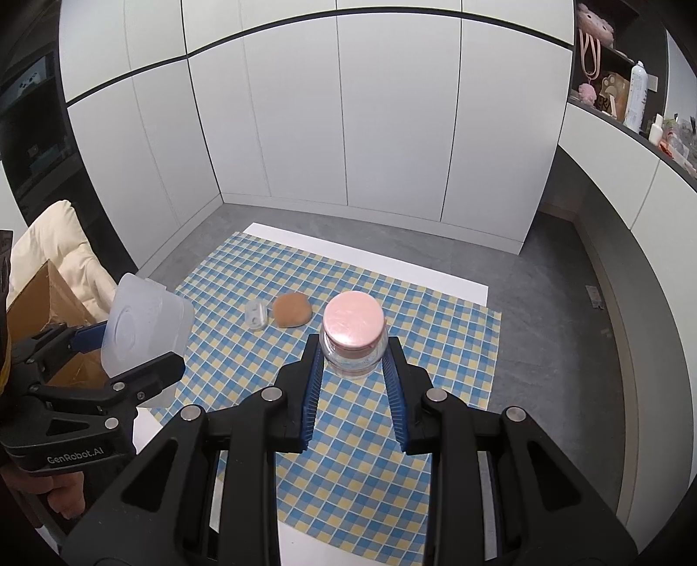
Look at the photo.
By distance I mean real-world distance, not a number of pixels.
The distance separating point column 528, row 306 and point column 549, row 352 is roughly 0.235 metres.
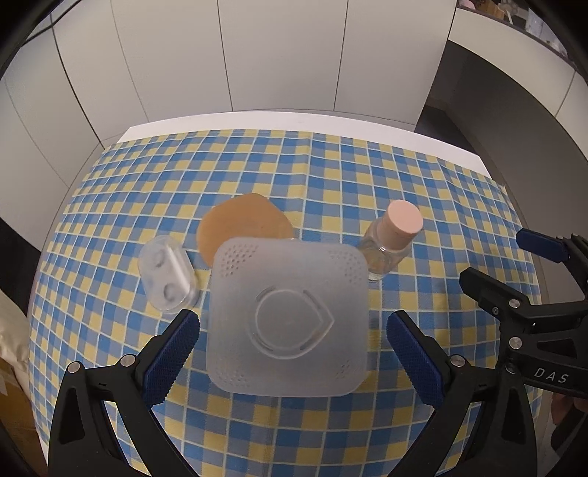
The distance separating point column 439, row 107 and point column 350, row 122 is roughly 1.727 metres.
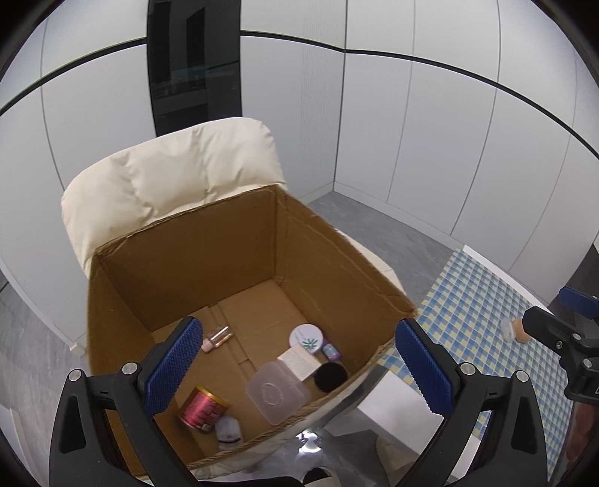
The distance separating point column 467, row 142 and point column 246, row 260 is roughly 1.215 metres.
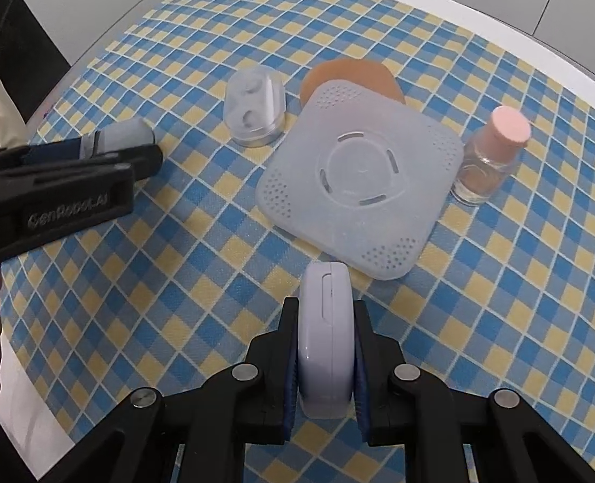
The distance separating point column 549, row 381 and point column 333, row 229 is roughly 0.147 metres.
